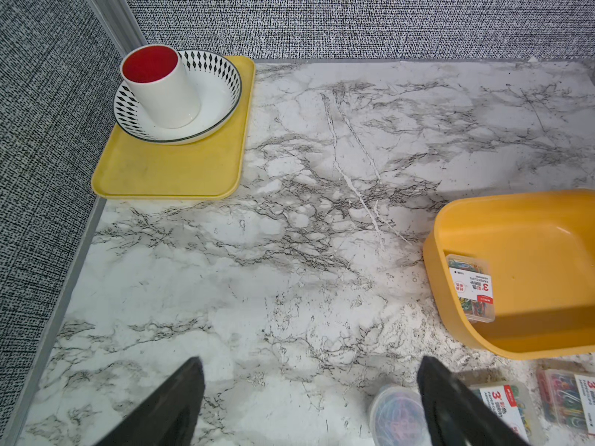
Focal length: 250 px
1. Which side of centre would the red-lined white cup appear on in a copy of this photo wrongly mirrored left-to-right once, left or right? Return JSON.
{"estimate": "right"}
2. The deep yellow-orange plastic tub at (568, 249) should sit in the middle of the final image. Trimming is not allowed, only adding canvas: which side, left or right? Return JSON.
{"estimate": "right"}
